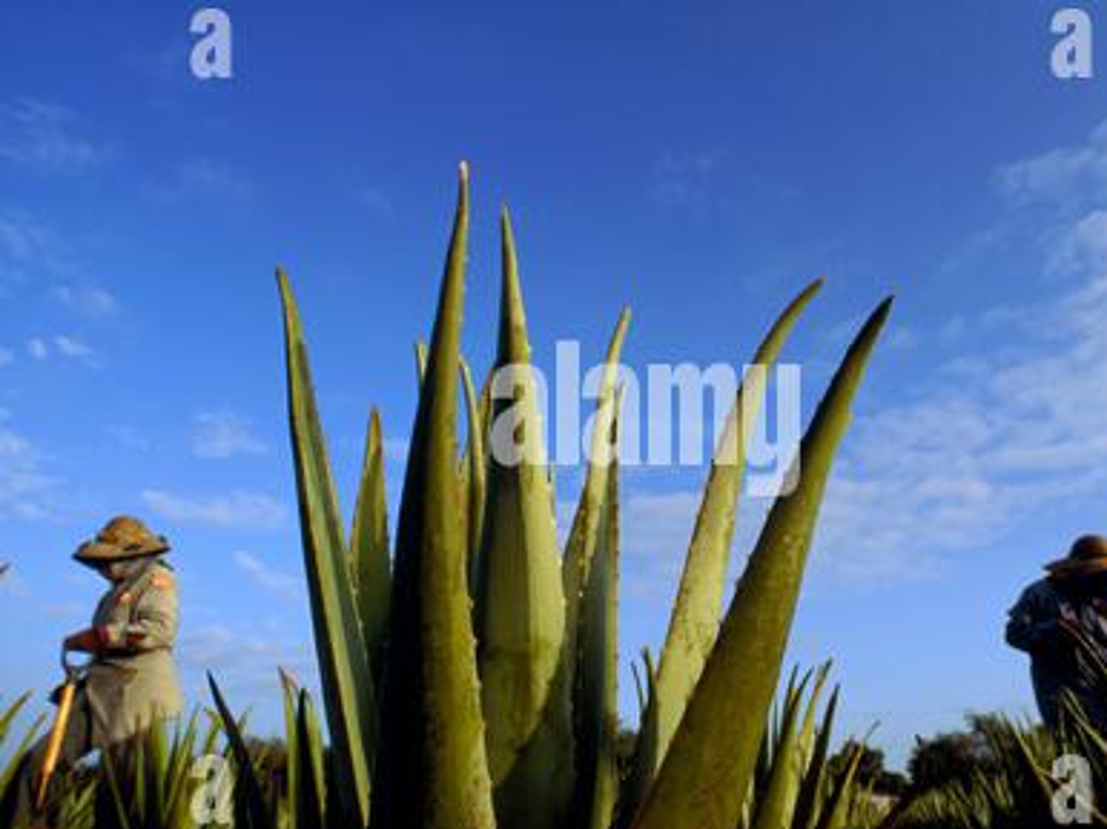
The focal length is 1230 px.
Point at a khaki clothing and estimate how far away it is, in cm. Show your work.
Pixel: (136, 655)
Edges: (119, 741), (153, 560)
Size in pixels = √((153 − 119)² + (741 − 560)²) = 184 px
Actual size ≈ 63.8 cm
Depth = focal length × actual size ÷ size in pixels = 1230 × 63.8 ÷ 184 = 426.5 cm
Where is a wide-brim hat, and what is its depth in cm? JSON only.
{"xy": [1096, 563], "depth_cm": 486.6}
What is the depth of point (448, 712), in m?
1.29
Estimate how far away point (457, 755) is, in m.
1.29
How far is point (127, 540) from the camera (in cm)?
464.3
